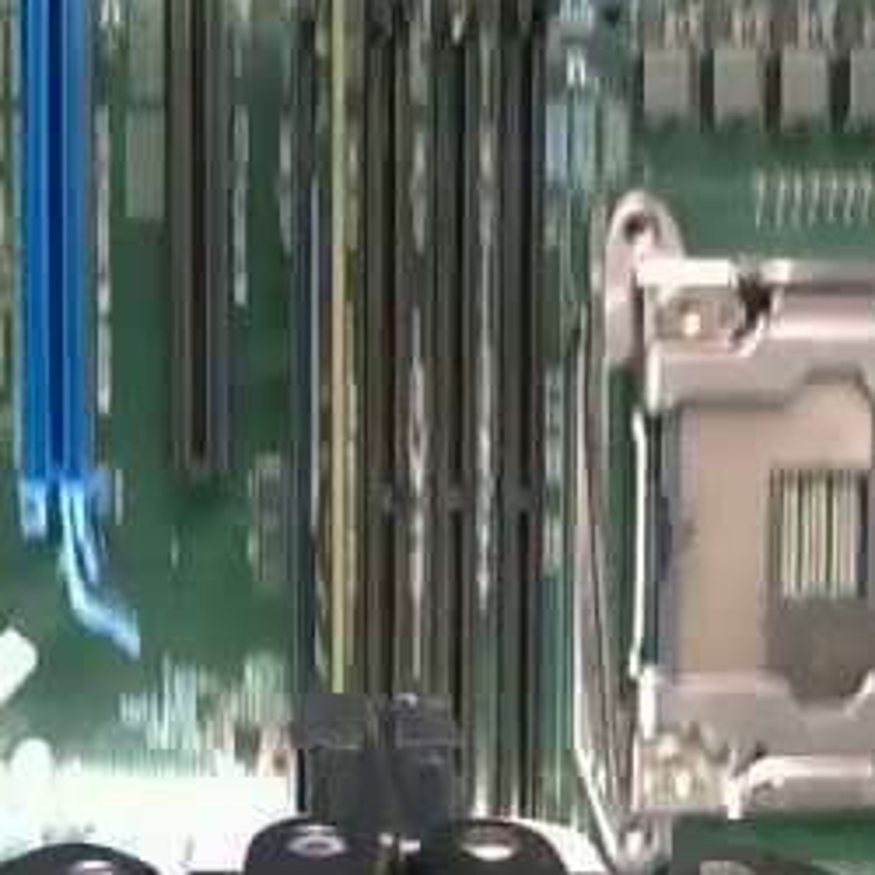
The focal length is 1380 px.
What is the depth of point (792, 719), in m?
0.210
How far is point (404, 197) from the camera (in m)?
0.208
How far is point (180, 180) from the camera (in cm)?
20.5
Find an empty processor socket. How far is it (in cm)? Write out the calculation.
Position in the image: (817, 512)
Endpoints: (818, 808), (835, 263)
Span in pixels = sqrt((835 - 818)^2 + (808 - 263)^2) = 545 px
Real span: about 8.4 cm
Distance from the camera = focal length * real span / span in pixels = 1380 * 8.4 / 545 = 21.3 cm
